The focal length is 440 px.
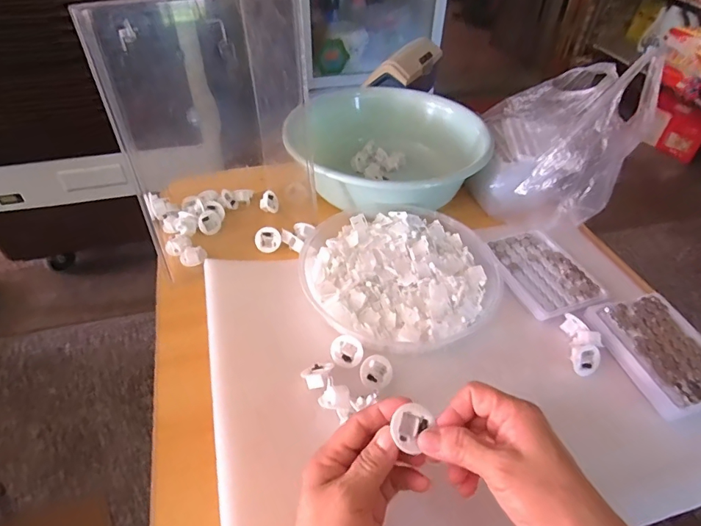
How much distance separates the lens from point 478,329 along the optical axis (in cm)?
47.8

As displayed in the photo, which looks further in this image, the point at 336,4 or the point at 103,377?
the point at 336,4

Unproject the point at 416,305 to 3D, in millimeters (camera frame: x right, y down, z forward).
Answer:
(72, 46, 483)

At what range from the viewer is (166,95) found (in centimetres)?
55.5

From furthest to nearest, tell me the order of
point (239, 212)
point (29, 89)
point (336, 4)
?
point (336, 4), point (29, 89), point (239, 212)

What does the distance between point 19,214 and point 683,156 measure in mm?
2843

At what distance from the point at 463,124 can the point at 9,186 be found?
1.213 m

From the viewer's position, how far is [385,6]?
203.3 centimetres

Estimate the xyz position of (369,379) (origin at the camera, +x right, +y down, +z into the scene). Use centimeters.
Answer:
(1.9, 11.4, 43.3)

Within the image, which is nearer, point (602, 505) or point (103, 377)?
point (602, 505)

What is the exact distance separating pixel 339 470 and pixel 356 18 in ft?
7.151

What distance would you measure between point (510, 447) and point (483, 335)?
0.674 feet

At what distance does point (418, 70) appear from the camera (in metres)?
1.133

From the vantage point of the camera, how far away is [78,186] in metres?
1.272

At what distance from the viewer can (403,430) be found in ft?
1.036

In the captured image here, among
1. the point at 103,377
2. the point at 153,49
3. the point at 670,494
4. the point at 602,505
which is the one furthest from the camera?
the point at 103,377

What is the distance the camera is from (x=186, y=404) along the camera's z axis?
42.8 centimetres

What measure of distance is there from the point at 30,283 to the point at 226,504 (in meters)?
1.493

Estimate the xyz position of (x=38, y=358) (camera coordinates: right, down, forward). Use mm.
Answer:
(-902, 277, 1281)

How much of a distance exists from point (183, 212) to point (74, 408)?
0.865 m

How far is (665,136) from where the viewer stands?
2.333m

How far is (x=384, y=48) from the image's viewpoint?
1.980 metres

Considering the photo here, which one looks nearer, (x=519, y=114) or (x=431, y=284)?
(x=431, y=284)
